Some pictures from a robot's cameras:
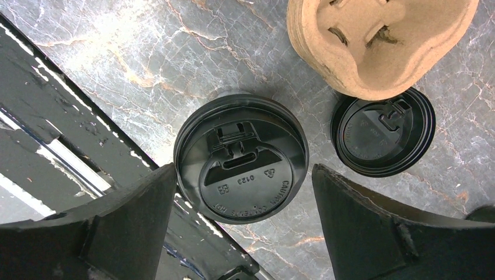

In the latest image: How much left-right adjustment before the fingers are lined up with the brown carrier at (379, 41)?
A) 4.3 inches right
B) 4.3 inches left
A) 4.3 inches right
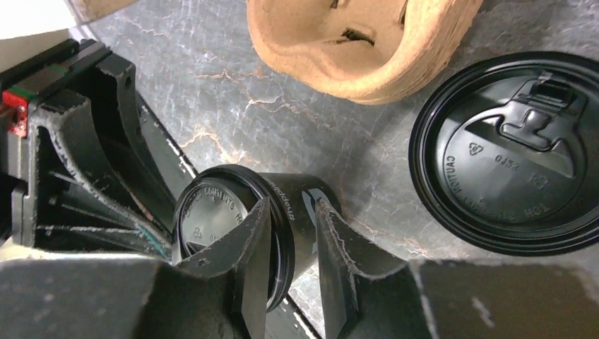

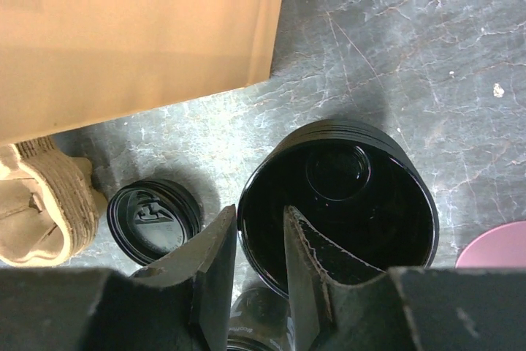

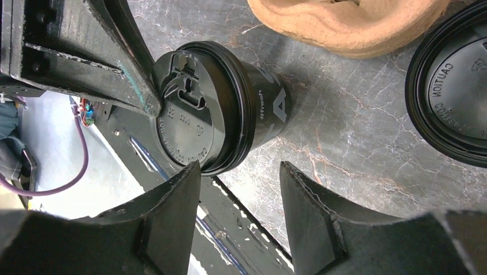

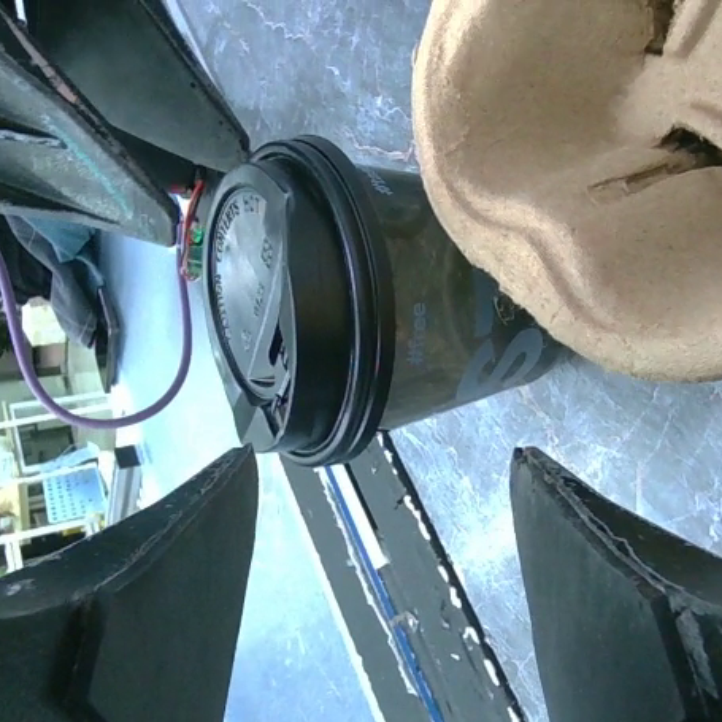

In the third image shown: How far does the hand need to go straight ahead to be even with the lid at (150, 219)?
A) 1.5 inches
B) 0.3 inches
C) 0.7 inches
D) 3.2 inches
D) 3.2 inches
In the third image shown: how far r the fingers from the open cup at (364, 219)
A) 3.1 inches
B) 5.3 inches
A) 3.1 inches
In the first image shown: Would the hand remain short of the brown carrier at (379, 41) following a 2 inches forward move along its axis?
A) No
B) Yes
B) Yes
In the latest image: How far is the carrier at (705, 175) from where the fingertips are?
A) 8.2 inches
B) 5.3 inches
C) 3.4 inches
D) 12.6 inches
C) 3.4 inches
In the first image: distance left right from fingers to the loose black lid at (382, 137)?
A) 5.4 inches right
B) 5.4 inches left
A) 5.4 inches right
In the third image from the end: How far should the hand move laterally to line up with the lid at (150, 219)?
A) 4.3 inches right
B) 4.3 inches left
B) 4.3 inches left
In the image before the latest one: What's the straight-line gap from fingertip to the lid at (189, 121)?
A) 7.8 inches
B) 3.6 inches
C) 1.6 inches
C) 1.6 inches
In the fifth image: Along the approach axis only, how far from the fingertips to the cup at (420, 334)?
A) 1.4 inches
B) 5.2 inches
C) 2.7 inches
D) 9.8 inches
A) 1.4 inches
